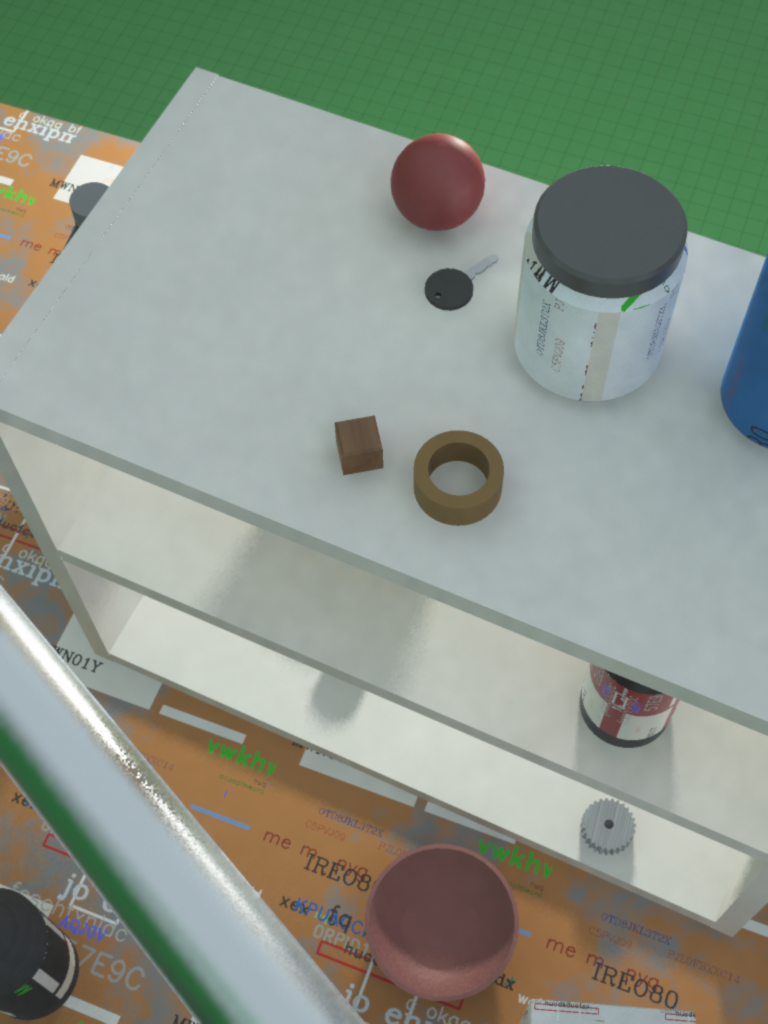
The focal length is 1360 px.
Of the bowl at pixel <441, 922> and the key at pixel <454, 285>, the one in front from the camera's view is the key.
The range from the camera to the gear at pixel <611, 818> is 98 cm.
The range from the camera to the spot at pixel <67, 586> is 97 cm.
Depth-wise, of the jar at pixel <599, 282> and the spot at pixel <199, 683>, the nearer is the jar at pixel <599, 282>.
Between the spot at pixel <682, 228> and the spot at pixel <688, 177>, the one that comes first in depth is the spot at pixel <682, 228>.
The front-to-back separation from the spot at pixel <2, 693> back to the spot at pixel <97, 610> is 39 cm.
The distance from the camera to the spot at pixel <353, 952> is 97 cm.
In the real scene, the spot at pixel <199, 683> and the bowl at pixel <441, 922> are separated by 26 cm, point to point.
